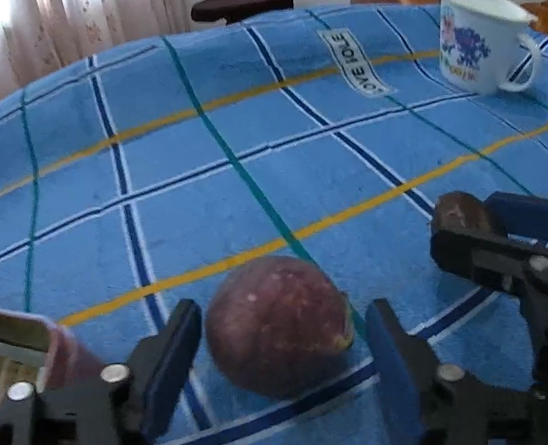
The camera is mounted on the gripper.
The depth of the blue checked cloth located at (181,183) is 0.214 metres.
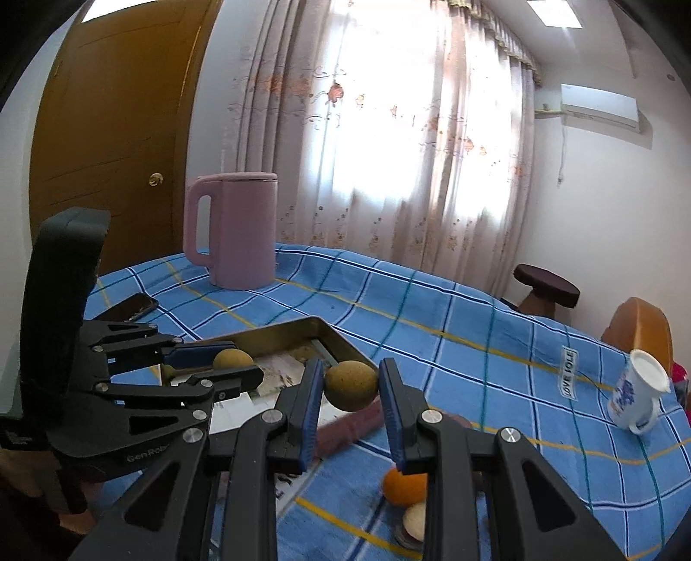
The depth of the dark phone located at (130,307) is 0.333 metres.
